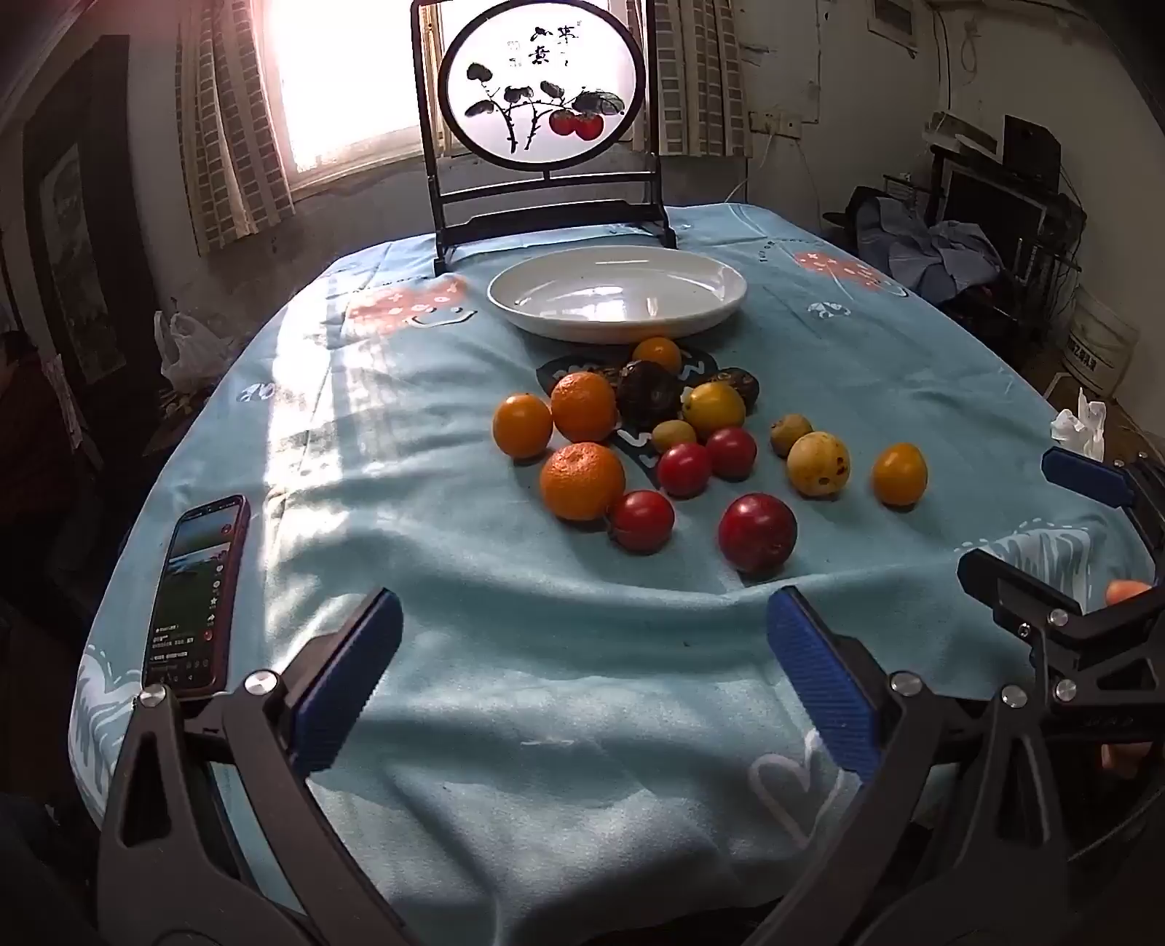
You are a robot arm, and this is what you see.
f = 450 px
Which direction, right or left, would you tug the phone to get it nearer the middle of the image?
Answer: right
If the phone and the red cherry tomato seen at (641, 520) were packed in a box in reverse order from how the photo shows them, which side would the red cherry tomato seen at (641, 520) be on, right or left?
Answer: left
